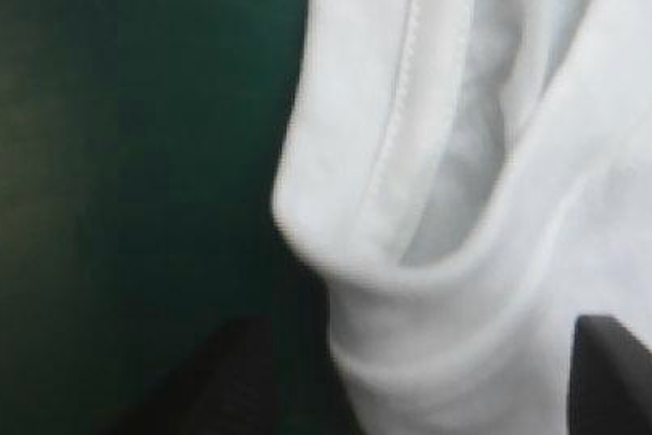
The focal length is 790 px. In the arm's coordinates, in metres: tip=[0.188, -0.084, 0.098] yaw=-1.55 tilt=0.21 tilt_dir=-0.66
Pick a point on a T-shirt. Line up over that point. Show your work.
T-shirt: at (443, 221)
Going straight down, the gripper lands at: (417, 332)
Offset right in the image ≈ 0.006 m
Offset up in the image ≈ 0.018 m
Image right, in the arm's axes = (cos(yaw), sin(yaw)) = (cos(-1.55), sin(-1.55)) = (0.021, -1.000)
Image up, in the arm's axes = (-sin(yaw), cos(yaw)) = (1.000, 0.021)
Move = offset right × image right + offset up × image up = 0.006 × (0.021, -1.000) + 0.018 × (1.000, 0.021) = (0.018, -0.006) m
Goal = tip + move = (0.188, -0.084) + (0.018, -0.006) = (0.206, -0.090) m
Distance to move = √(0.018² + (-0.006)²) = 0.019 m
Lined up before the move (within 0.02 m)? 0.019 < 0.02, so yes
